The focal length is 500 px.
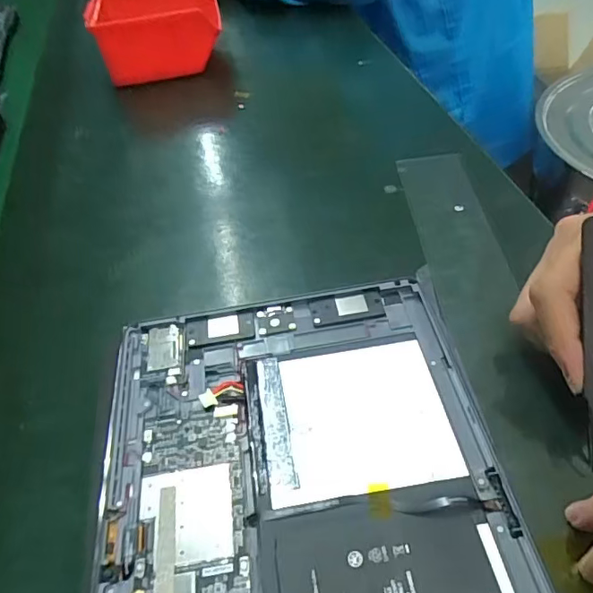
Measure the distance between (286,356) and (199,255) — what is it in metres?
0.130

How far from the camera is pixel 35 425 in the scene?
280 mm

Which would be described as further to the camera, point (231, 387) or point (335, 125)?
point (335, 125)

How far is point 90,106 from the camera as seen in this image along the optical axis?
572 millimetres

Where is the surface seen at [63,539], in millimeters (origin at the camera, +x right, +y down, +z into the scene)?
(-110, 114, 236)

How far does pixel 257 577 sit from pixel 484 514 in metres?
0.093

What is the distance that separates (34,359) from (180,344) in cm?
11.3

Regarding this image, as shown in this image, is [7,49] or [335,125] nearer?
[7,49]

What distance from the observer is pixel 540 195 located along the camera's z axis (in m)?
0.956

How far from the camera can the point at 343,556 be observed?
0.638 ft

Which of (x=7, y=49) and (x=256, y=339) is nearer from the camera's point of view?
(x=256, y=339)

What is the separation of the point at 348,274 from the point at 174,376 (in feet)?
0.472

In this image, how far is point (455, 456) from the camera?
217 millimetres

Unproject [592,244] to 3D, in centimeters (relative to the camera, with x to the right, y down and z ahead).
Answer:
(13.2, -2.3, 22.3)

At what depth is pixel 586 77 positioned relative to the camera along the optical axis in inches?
35.39

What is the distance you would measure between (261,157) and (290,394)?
0.269 metres

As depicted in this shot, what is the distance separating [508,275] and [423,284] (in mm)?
74

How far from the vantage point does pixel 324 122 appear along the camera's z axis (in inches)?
34.66

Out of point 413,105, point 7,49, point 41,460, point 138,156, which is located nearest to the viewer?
point 41,460

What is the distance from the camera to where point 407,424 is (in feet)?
0.754

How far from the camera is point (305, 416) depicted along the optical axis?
23.8cm

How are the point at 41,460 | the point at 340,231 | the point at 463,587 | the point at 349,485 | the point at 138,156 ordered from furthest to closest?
the point at 138,156 → the point at 340,231 → the point at 41,460 → the point at 349,485 → the point at 463,587

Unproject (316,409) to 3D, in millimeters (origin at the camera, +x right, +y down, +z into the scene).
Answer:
(10, 54, 239)
